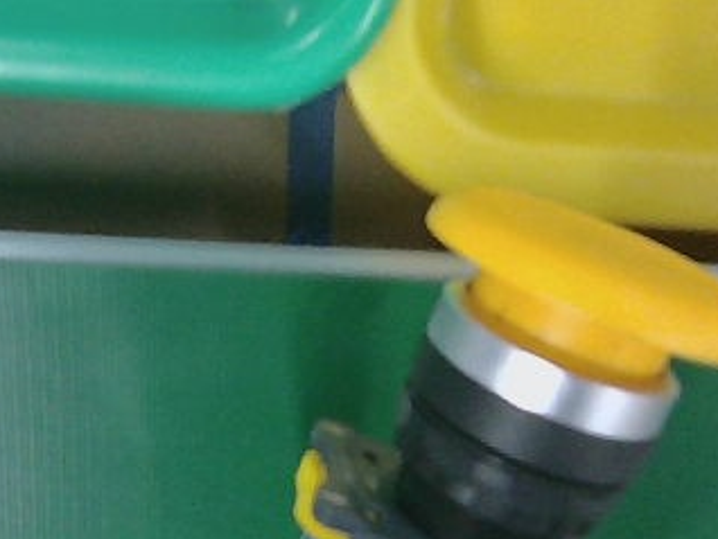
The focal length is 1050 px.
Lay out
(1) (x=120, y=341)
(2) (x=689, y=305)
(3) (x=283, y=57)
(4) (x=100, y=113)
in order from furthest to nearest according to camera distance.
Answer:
(4) (x=100, y=113)
(3) (x=283, y=57)
(1) (x=120, y=341)
(2) (x=689, y=305)

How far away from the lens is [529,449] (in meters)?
0.122

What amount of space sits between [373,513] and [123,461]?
0.187ft

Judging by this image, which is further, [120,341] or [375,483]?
[120,341]

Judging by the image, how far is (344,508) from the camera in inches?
4.93

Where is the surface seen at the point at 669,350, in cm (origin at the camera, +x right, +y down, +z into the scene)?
(3.6, 0.9, 12.3)

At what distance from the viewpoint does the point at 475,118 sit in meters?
0.206

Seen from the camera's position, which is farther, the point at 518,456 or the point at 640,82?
the point at 640,82

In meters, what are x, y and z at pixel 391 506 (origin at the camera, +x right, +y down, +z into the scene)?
(0.004, 0.029, 0.129)

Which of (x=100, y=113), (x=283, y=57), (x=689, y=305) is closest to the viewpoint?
(x=689, y=305)

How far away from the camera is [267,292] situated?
16.4cm

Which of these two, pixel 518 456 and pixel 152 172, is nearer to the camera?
pixel 518 456

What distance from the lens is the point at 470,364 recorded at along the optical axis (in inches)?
4.90

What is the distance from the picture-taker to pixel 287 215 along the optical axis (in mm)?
232

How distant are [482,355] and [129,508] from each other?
0.074 m

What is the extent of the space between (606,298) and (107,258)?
0.079 meters

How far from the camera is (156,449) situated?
0.167m

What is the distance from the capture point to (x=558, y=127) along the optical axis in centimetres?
21.6

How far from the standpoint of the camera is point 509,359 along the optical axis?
12.1 centimetres

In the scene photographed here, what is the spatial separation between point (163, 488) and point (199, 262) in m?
0.037

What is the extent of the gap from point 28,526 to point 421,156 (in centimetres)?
9.8

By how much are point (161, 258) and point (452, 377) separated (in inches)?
2.30

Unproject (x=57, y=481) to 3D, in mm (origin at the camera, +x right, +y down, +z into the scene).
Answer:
(-49, 34, 167)
